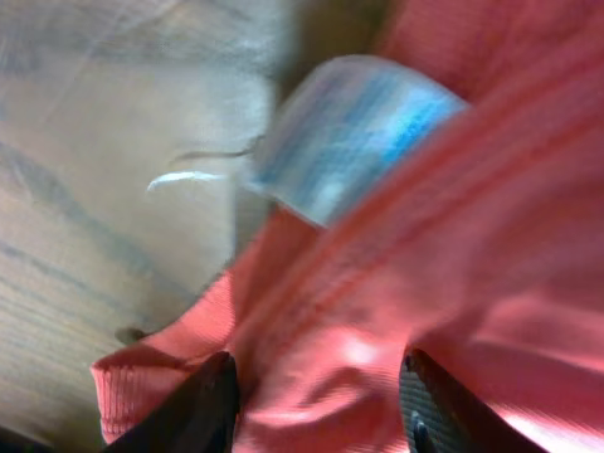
* **straight-line distance the point at column 565, row 166 to the point at column 449, row 95 (inches):** 0.9
* **spatial distance the point at column 508, row 308 to the point at column 135, row 302 (inches):** 3.6
* **the point at column 135, row 302 camera range (inches):** 4.3
* **range to the point at column 551, row 183 (inches):** 2.6
* **farther from camera (the point at column 373, row 376 vs the point at column 449, row 95):** point at column 373, row 376
* **the point at column 318, row 205 / the point at column 373, row 376 distance (inches):** 2.0
* **the point at column 318, row 205 distance from lens (inches):** 3.0
* **the point at column 508, row 308 distance from lens (inches):** 3.3
